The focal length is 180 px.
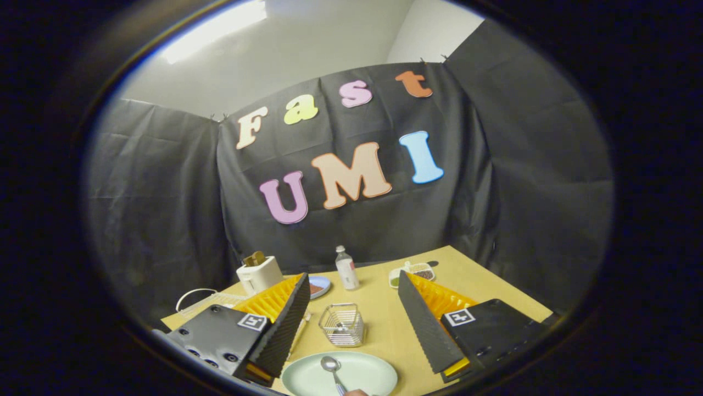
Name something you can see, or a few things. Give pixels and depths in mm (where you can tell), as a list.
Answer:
- table (385, 324): 356 mm
- dish rack (206, 301)
- pale green plate (362, 380)
- spoon (332, 367)
- wire basket (343, 325)

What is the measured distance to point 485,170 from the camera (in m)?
0.767

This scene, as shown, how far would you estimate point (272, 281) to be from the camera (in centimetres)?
62.4

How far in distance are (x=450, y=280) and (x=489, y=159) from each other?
0.769m

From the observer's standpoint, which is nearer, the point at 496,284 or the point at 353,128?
the point at 496,284

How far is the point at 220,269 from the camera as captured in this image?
30.92 inches

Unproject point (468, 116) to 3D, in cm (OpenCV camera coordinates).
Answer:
(66.1, -59.6, 77.0)

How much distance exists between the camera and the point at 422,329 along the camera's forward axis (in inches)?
3.00

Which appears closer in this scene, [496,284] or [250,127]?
[496,284]

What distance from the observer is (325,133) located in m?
0.964

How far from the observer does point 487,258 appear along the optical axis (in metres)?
0.764

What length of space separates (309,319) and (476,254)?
844mm

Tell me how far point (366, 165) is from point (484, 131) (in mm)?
746

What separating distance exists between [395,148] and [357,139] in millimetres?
217

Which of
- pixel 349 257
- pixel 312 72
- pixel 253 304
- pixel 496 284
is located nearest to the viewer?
pixel 253 304

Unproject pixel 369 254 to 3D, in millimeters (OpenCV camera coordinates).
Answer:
(78, 310, 950)

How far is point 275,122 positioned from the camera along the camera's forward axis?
1.001 meters

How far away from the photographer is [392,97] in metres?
0.896
